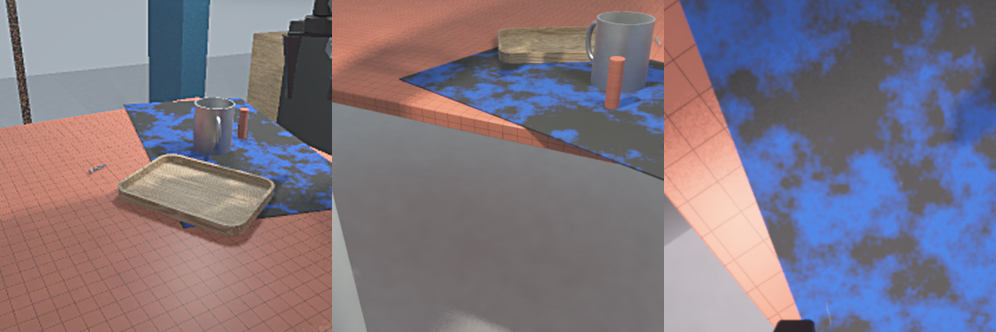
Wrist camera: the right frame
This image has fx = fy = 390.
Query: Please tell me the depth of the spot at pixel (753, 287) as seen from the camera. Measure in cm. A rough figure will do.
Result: 27 centimetres from the camera.
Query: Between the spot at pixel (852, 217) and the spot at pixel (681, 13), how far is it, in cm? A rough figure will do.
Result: Looks like 15 centimetres.
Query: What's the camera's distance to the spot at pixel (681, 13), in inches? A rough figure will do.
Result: 10 inches or so.
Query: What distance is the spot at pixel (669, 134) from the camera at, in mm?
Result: The depth is 259 millimetres.
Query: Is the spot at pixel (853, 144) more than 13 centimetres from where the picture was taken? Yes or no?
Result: Yes
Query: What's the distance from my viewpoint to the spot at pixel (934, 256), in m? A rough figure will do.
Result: 0.25 metres, roughly.
